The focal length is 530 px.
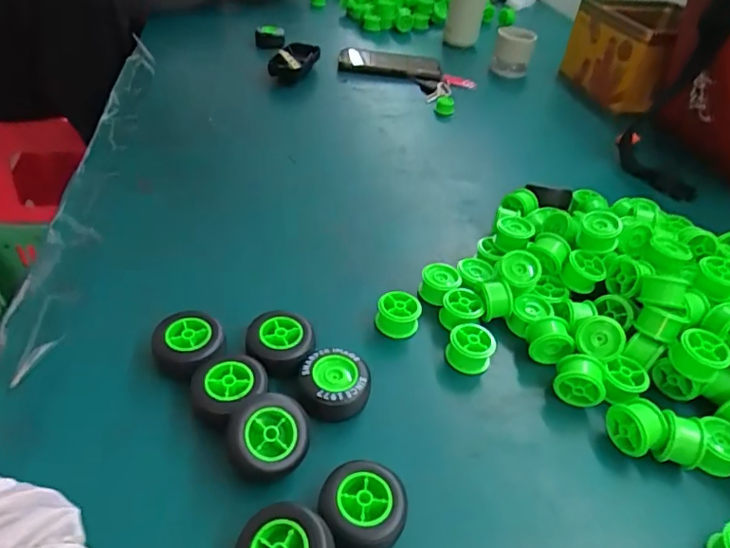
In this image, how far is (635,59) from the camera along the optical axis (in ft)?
2.566

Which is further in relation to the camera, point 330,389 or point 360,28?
point 360,28

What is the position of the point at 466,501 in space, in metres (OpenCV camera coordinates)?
(0.061, 0.136, 0.317)

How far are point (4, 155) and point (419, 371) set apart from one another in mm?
1331

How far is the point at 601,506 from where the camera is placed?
1.089ft

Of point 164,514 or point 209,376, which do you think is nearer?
point 164,514

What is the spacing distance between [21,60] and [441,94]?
0.850 meters

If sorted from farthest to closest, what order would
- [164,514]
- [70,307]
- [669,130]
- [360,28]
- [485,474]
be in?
[360,28]
[669,130]
[70,307]
[485,474]
[164,514]

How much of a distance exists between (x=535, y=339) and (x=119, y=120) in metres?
0.570

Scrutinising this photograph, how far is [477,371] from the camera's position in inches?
15.85

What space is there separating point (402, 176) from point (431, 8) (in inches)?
27.91

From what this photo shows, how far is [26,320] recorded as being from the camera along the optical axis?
406mm

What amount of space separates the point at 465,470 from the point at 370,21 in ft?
3.203

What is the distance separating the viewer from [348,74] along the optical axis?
885mm

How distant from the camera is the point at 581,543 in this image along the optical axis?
0.310 meters

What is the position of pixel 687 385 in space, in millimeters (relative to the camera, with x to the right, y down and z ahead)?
(238, 82, 391)

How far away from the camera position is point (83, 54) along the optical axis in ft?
3.287

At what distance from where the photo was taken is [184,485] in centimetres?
31.1

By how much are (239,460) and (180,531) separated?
1.85 inches

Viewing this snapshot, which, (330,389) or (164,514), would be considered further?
(330,389)

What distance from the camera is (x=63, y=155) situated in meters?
1.276

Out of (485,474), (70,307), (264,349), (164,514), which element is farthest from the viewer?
(70,307)

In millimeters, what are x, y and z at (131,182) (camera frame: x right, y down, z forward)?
(-254, -100, 577)
